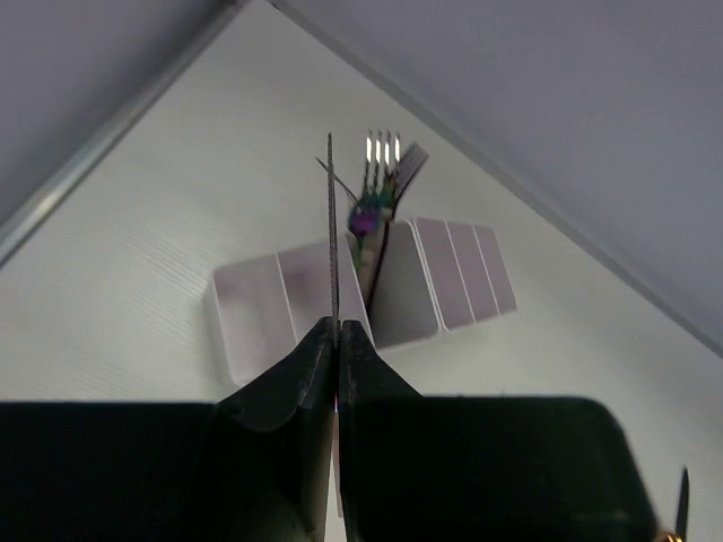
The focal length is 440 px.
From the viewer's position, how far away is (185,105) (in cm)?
43.8

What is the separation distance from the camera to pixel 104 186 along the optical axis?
15.25 inches

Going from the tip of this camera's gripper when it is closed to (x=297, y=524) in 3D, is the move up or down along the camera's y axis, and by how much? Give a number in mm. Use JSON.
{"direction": "down", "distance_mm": 22}

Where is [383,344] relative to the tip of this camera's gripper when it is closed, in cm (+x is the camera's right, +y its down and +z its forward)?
(2.9, 4.3, 24.0)

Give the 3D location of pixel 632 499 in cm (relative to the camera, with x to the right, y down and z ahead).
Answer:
(1.9, 1.5, 3.0)

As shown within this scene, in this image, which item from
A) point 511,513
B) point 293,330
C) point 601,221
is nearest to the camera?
point 511,513

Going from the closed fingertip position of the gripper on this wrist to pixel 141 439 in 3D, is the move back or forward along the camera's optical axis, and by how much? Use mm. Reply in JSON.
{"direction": "back", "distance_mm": 118}

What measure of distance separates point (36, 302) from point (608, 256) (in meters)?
0.694

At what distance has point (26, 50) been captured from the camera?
0.293 metres

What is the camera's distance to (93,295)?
14.24 inches

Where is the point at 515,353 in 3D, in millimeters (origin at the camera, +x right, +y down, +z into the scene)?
(189, 91, 525)

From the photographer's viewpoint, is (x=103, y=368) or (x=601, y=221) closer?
(x=103, y=368)

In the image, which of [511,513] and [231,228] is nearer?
[511,513]

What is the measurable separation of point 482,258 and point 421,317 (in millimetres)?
145

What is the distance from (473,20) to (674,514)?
2.129ft

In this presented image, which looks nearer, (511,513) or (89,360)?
(511,513)

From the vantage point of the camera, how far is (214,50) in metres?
0.468

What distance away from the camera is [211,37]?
47.4 cm

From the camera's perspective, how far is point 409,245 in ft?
1.128

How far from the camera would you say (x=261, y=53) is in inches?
19.34

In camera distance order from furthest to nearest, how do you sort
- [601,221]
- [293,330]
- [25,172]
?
[601,221]
[25,172]
[293,330]

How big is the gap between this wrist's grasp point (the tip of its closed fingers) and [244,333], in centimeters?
26.2

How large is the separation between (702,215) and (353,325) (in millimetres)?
592

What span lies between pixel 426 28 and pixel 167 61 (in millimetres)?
284

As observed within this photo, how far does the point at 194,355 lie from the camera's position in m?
0.381

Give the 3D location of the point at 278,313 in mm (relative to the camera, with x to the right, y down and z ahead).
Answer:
(-63, 29, 352)

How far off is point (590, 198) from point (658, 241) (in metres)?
0.116
